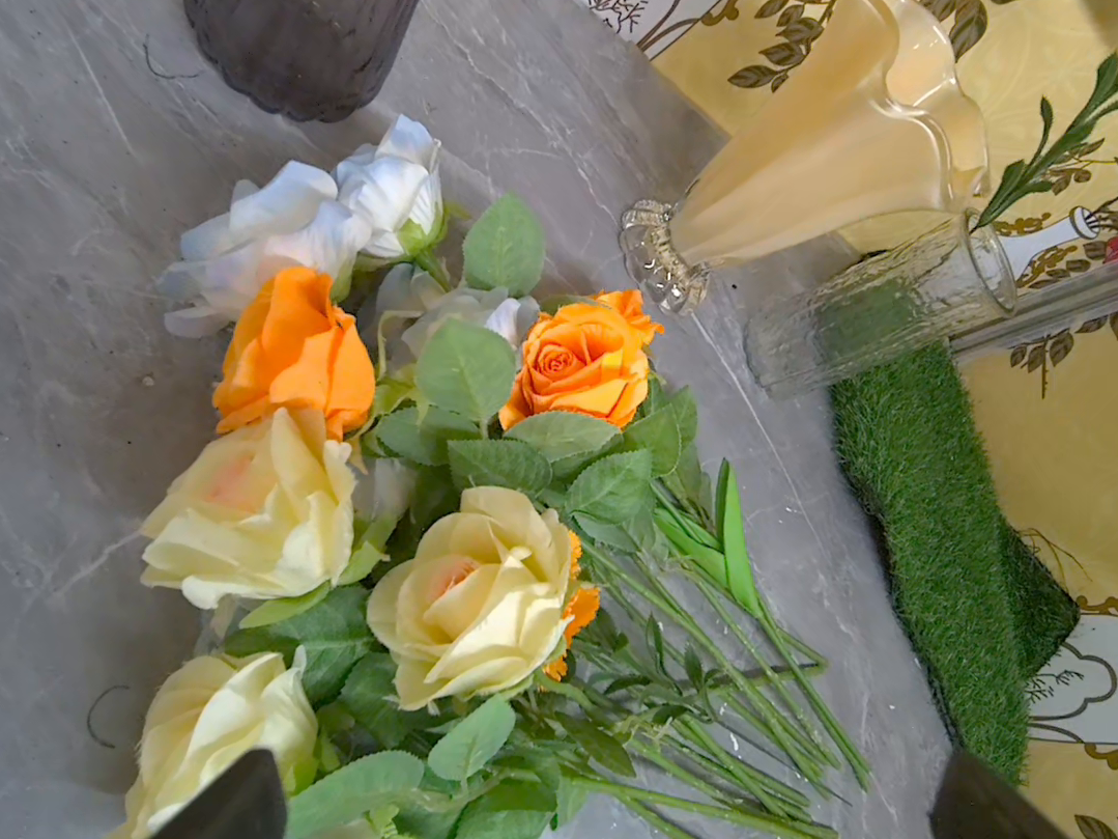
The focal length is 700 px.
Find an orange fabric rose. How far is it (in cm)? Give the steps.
Location: (299, 361)
Opposite edges: (293, 407), (301, 266)
Span in pixels = √((301 − 293)² + (407 − 266)²) = 141 px
Physical span ≈ 5.7 cm
Depth = focal length × physical span ÷ span in pixels = 700 × 5.7 ÷ 141 = 28.3 cm
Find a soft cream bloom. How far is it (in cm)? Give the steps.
Location: (252, 522)
Opposite edges: (233, 431), (258, 598)
Span in pixels = √((258 − 233)² + (598 − 431)²) = 169 px
Physical span ≈ 5.6 cm
Depth = focal length × physical span ÷ span in pixels = 700 × 5.6 ÷ 169 = 23.2 cm
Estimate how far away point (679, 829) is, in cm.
41.2
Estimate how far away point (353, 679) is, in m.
0.27
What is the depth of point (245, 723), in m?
0.22
